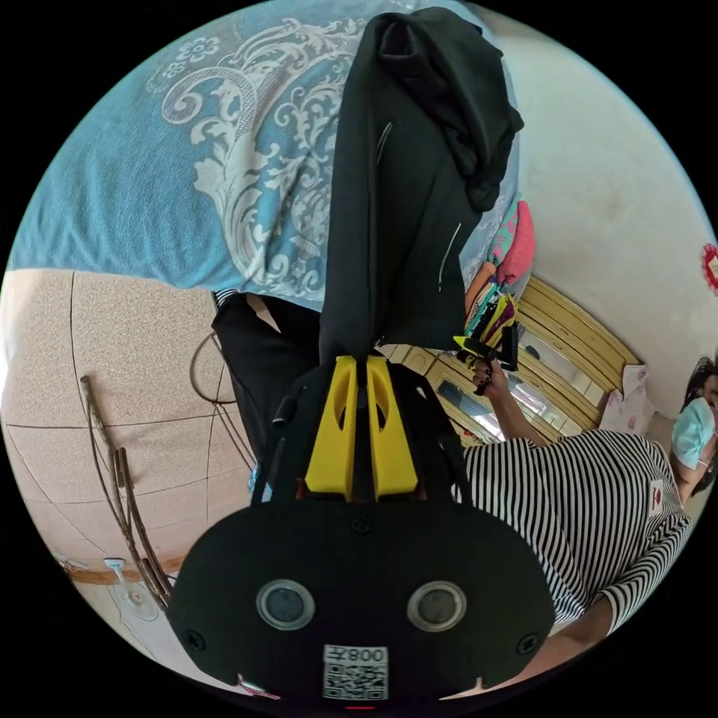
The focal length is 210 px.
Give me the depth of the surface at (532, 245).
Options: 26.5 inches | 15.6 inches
26.5 inches
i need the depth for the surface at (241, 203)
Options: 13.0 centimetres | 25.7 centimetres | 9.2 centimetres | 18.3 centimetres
13.0 centimetres
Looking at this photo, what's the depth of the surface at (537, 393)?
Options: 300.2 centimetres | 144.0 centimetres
144.0 centimetres
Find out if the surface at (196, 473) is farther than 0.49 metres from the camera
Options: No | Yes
Yes
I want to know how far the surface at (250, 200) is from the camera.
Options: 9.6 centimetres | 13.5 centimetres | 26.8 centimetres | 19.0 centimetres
13.5 centimetres
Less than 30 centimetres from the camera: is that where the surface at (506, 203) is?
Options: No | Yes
No
